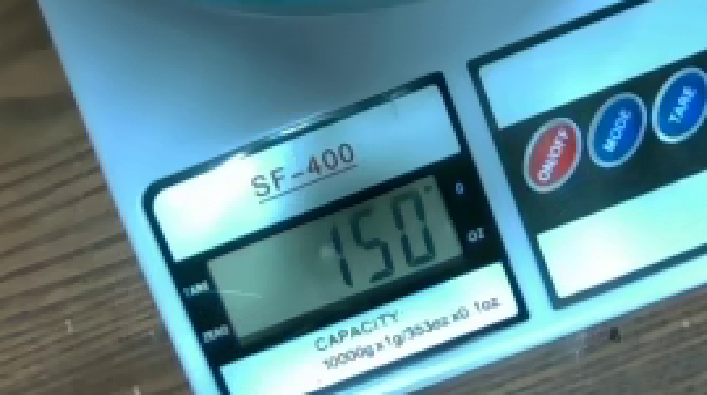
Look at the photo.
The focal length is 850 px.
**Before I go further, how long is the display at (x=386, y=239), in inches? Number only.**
2.0

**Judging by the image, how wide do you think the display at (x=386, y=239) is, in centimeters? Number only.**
1.8

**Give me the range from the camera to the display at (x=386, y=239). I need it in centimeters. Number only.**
18.1

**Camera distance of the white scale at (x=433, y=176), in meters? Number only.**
0.179

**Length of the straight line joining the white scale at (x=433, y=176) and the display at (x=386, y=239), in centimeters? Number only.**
1.7

